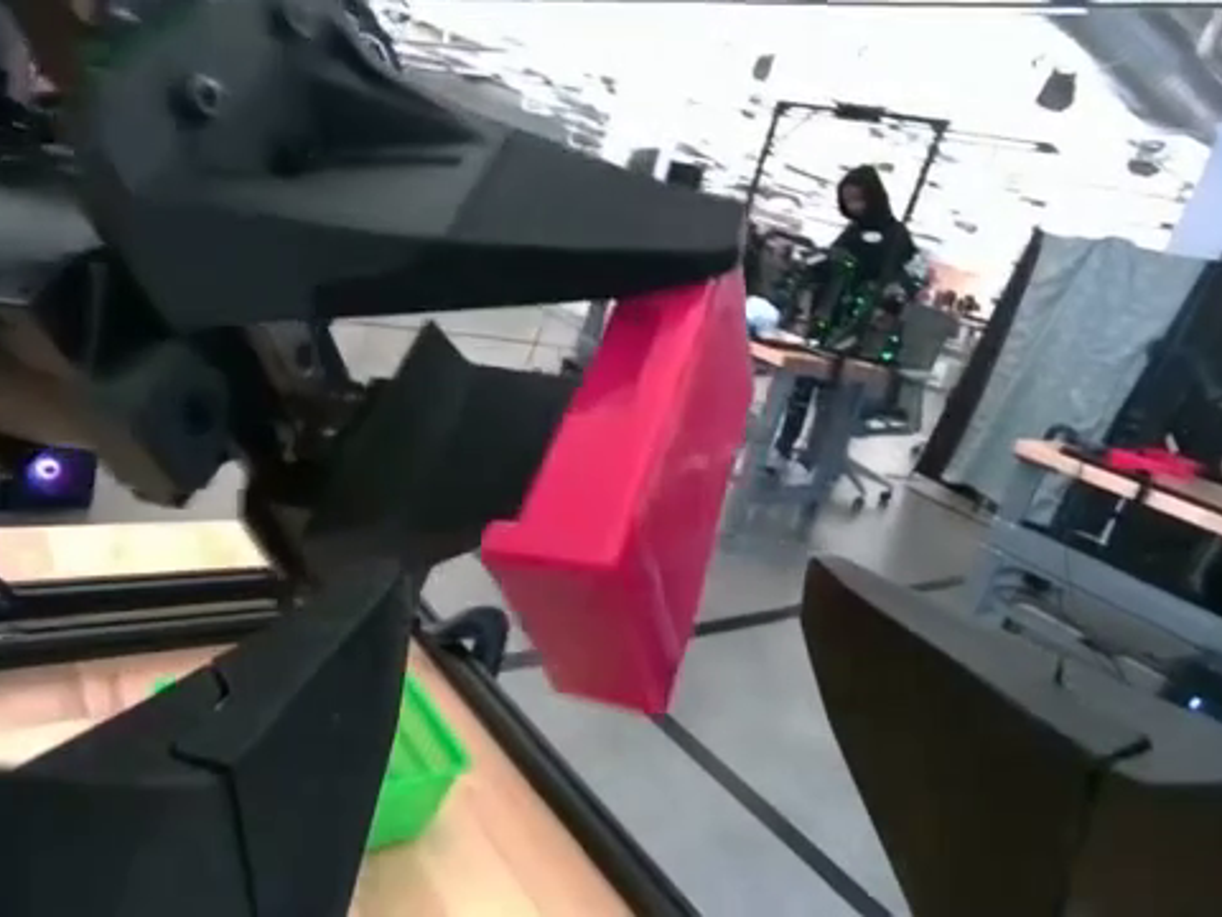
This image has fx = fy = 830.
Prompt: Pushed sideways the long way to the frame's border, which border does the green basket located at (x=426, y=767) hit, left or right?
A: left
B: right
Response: B

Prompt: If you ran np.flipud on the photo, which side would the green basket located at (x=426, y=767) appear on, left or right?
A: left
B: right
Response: A

